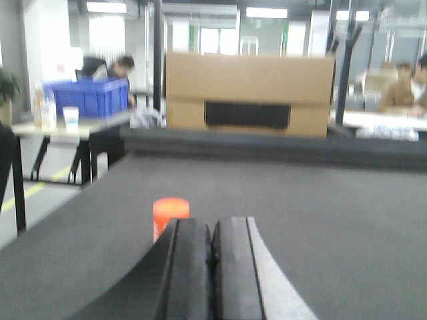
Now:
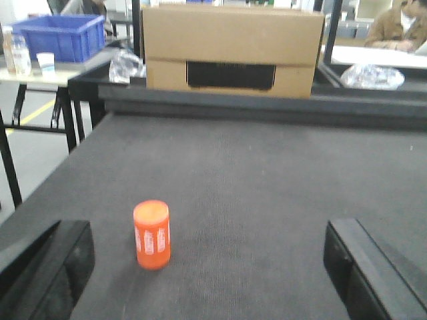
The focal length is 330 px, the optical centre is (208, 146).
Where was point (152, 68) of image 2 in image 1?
[172, 108]
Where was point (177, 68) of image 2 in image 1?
[195, 108]
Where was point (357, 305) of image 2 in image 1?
on the gripper
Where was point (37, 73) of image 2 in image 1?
[61, 126]
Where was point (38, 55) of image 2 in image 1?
[64, 109]
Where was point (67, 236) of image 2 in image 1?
on the gripper
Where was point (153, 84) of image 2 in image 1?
[173, 125]
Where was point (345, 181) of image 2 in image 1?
[371, 209]
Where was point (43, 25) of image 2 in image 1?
[71, 84]
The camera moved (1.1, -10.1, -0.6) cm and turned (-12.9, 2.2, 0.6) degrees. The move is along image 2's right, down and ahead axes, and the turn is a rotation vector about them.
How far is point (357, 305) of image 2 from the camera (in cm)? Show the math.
In image 1: it moves with the camera, so can't triangulate
Depth ~ 8.6 cm
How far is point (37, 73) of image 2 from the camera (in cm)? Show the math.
In image 1: (61, 126)
Lens distortion: small
Corrected for the turn = (61, 126) rotated by (12.9, -2.2, -0.6) degrees = (39, 50)
Parallax in y = 50 - 73 = -23 px
Pixels from centre = 50 - 146 = -96 px
Depth = (focal length * move down - pixels from centre * move ahead) / parallax = (330 * (-10.1) - (-96) * (-0.6)) / (-23) = (-3333 - 57.6) / (-23) = -3390.6 / (-23) = 147.4 cm
